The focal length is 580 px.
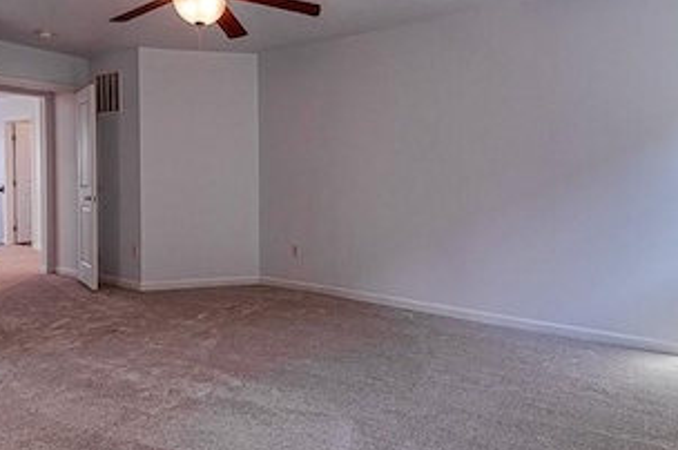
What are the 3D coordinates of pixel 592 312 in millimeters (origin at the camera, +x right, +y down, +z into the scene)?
(1773, 607, 4398)

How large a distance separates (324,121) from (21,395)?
3.58 m

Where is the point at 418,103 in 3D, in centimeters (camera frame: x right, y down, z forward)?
(66, -106, 506)

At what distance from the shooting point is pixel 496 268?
4.77 metres

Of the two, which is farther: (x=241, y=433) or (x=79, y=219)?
(x=79, y=219)

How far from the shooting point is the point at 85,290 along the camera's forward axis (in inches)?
226

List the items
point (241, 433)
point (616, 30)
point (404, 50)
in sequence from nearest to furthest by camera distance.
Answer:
point (241, 433) < point (616, 30) < point (404, 50)

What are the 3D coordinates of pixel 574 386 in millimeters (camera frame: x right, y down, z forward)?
(1292, 888, 3472)

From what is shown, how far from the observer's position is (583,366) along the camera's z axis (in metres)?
3.83

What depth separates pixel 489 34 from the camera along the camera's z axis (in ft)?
15.2

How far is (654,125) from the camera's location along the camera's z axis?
4071mm

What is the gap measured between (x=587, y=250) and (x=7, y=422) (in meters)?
3.80

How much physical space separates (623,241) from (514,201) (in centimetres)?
79

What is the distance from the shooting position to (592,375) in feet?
12.0

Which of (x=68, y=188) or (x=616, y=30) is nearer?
(x=616, y=30)

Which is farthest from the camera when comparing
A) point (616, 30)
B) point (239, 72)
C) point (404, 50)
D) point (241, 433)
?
point (239, 72)

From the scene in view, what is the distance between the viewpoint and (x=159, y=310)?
4961 mm

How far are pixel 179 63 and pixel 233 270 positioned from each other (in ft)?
7.30

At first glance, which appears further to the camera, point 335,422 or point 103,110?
point 103,110

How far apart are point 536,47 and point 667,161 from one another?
1.20 metres

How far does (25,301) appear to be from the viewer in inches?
206

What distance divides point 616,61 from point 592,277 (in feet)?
5.00

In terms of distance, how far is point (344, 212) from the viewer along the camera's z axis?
221 inches
